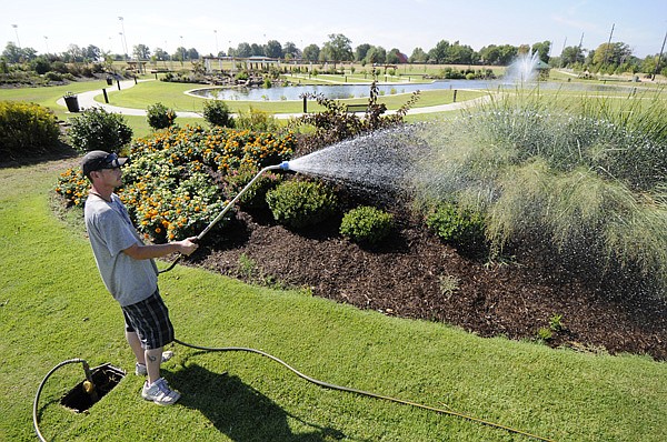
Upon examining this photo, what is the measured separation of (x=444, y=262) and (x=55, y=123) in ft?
42.5

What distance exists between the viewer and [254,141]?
771 cm

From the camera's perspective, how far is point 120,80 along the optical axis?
149 ft

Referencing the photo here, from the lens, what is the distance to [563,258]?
4723mm

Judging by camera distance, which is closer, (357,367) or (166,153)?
(357,367)

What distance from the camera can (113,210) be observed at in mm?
2535

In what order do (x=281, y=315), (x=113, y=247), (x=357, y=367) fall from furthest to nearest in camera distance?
(x=281, y=315) → (x=357, y=367) → (x=113, y=247)

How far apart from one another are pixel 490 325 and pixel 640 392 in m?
1.37

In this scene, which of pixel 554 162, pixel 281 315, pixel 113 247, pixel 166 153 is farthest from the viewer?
pixel 166 153

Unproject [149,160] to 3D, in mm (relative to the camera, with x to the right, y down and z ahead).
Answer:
(-3822, -1259, 7598)

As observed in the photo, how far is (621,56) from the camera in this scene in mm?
66562

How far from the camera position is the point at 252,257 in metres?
5.28

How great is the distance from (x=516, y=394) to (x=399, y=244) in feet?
8.06

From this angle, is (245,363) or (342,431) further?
(245,363)

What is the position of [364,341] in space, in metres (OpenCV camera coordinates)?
(0.32, 1.28, 3.88)

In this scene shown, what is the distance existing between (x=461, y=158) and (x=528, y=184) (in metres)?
1.07

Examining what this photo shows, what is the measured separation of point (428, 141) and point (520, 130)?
142 centimetres

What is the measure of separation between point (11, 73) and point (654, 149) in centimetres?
5250

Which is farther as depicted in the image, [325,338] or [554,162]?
[554,162]

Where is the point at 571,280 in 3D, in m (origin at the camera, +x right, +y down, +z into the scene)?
(2.99, 0.75, 4.59)

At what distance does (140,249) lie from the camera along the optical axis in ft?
8.59

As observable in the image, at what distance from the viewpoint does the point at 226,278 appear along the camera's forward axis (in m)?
4.95

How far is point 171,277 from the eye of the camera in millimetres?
4984
